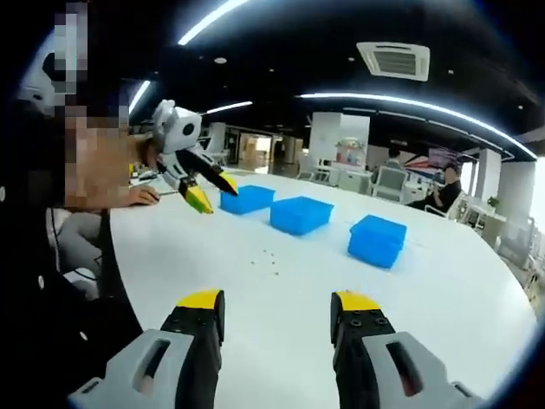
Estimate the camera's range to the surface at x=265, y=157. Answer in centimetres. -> 451.3 centimetres.
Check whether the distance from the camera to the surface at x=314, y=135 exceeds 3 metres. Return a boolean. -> True
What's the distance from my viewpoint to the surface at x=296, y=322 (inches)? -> 7.4 inches.
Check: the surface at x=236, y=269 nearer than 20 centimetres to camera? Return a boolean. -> False
